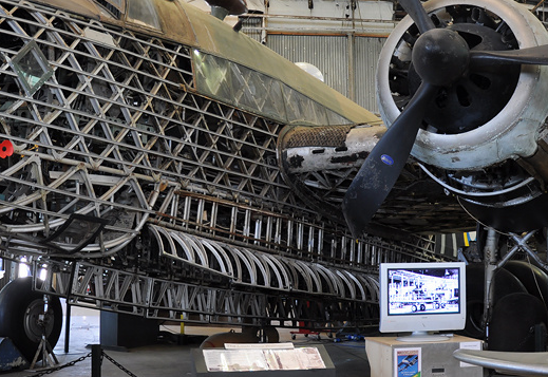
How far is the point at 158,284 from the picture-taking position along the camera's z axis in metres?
8.28

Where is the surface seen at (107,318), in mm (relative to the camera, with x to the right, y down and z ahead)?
(-3128, 2435, 13948)

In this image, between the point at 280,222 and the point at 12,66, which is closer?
the point at 12,66

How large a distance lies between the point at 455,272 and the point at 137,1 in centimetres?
421

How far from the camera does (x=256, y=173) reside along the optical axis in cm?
903

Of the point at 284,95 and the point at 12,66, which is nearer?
the point at 12,66

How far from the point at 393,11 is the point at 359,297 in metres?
19.9

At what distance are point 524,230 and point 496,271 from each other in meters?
0.85

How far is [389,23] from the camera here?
91.0 ft

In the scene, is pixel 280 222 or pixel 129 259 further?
pixel 280 222

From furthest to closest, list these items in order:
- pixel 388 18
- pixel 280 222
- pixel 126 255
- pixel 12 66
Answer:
1. pixel 388 18
2. pixel 280 222
3. pixel 126 255
4. pixel 12 66

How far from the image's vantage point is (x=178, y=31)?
8.22m

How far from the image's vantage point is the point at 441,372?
6803 millimetres

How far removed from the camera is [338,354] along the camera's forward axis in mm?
13787

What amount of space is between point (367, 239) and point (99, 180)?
17.5ft

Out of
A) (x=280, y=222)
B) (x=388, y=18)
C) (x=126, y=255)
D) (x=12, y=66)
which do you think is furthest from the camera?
(x=388, y=18)

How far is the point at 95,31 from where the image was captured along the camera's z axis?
714 cm

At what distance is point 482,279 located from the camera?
11.5 metres

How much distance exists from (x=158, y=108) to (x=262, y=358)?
2838 mm

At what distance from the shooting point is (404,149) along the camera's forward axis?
23.2 feet

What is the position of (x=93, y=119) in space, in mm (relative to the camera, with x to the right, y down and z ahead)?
(-1703, -646, 6936)

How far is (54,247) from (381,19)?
22.8 meters

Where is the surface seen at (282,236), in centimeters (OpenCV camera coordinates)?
(9, 58, 935)
